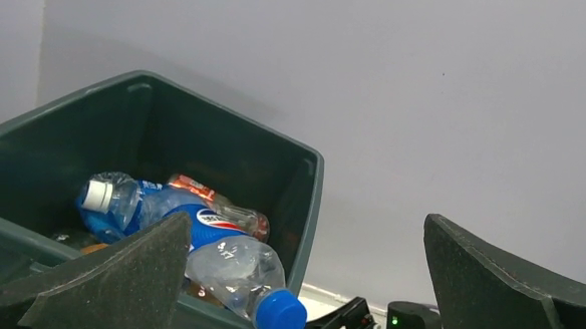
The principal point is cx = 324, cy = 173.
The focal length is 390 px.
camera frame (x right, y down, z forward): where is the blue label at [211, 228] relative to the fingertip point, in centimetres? (-8.9, 2.7, 18.2)
